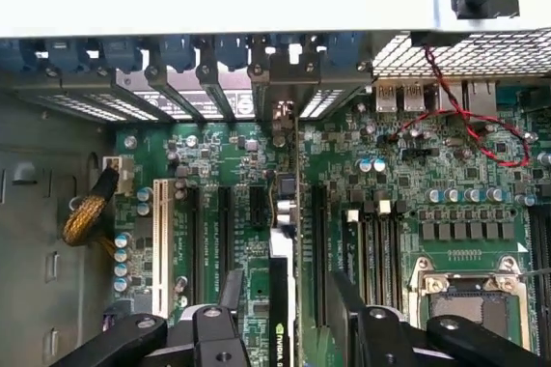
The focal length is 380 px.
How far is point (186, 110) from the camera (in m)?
0.217
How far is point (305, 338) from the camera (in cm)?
24.2
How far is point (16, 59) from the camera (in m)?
0.139
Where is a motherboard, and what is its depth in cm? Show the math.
Position in the image: (434, 229)
Opposite edges: (115, 242), (550, 220)
Size in the image = sqrt((550 - 115)**2 + (242 - 220)**2) = 436 px
Actual size ~ 28.4 cm
Distance = focal length * actual size / size in the image = 380 * 28.4 / 436 = 24.8 cm
